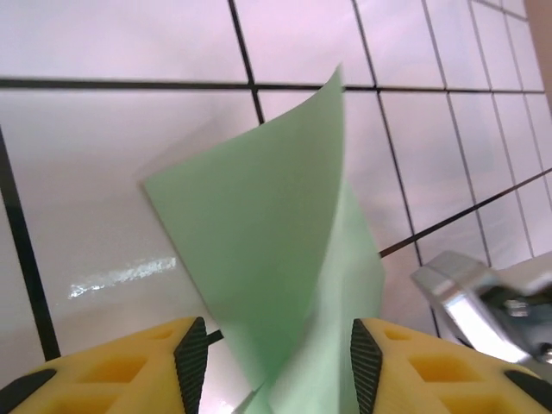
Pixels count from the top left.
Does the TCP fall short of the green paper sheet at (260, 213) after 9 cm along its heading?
no

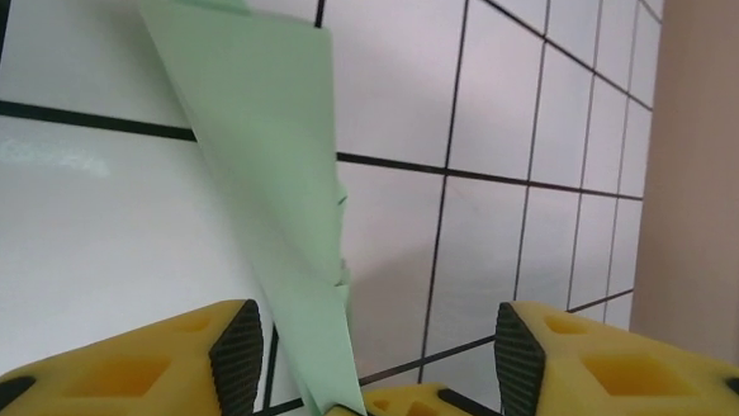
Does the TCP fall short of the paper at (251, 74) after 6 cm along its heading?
yes

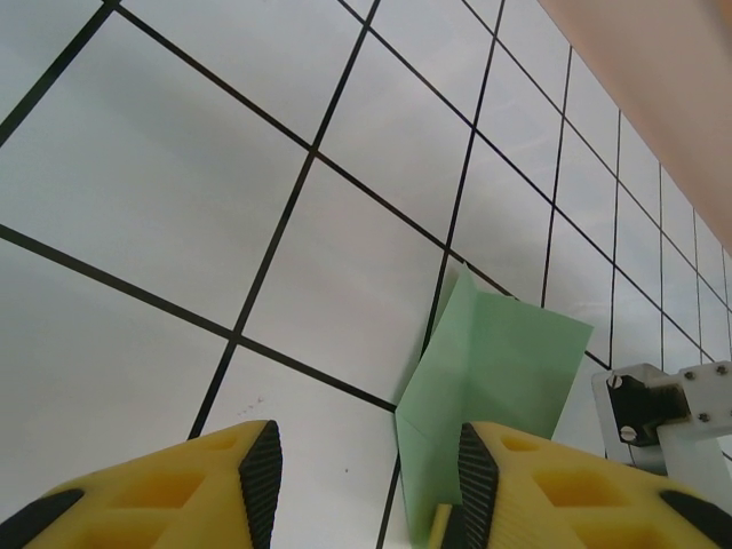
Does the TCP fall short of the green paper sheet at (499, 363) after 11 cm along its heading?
yes

